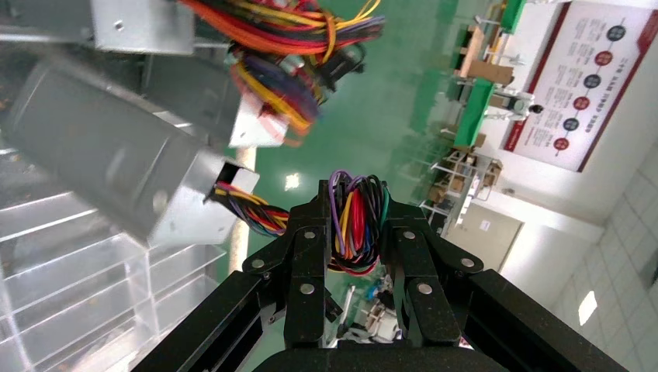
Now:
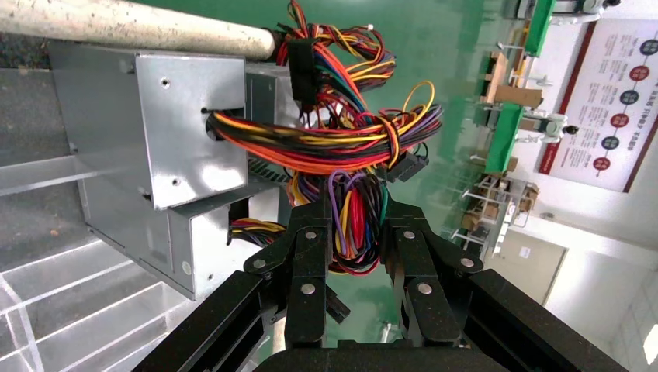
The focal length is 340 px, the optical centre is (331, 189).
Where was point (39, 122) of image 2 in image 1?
out of view
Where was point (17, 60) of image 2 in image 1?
out of view
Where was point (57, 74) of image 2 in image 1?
out of view
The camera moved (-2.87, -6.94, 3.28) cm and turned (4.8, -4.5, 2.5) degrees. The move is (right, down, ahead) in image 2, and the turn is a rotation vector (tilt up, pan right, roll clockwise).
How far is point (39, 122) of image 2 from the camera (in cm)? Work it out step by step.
Same point in image 1: out of view, so can't triangulate
Depth by eye ~ 24.3 cm
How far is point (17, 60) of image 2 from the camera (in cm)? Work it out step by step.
Same point in image 1: out of view, so can't triangulate
Depth by eye ~ 22.3 cm
